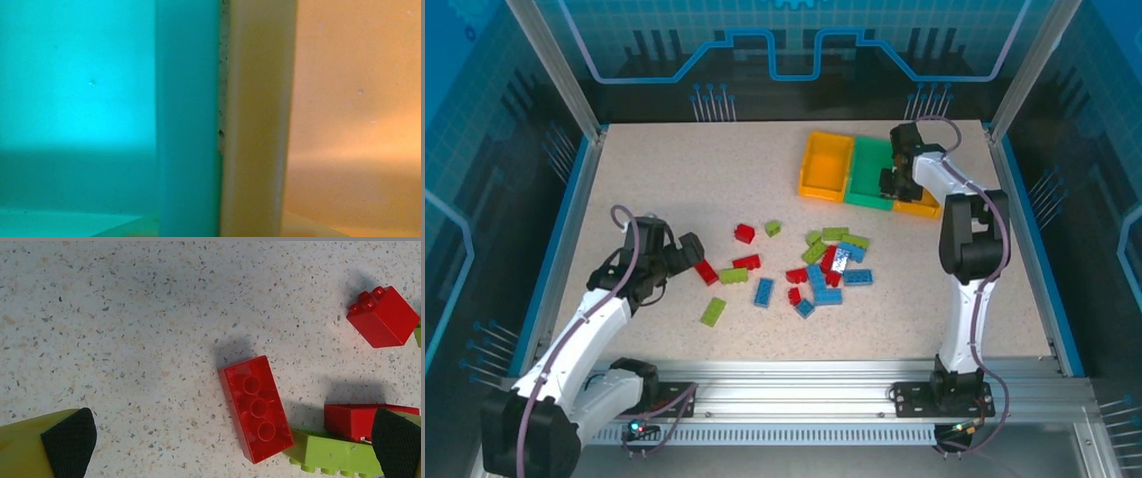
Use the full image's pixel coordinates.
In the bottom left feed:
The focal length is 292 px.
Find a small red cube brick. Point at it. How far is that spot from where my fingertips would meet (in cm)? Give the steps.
Where the fingertips would meet: pixel (233, 425), depth ≈ 9.3 cm
Small red cube brick: pixel (383, 317), depth ≈ 22.6 cm
Ahead = object depth − fingertip depth = 22.6 − 9.3 = 13.3 cm
Right of the fingertips ≈ 11.9 cm
Down from the fingertips ≈ -3.5 cm
Distance = √(ahead² + right² + down²) = √(13.3² + 11.9² + (-3.5)²) = 18.2 cm
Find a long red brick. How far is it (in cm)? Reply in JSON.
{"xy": [257, 407], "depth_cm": 19.6}
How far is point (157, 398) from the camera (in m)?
0.195
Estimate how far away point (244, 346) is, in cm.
22.0
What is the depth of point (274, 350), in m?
0.227
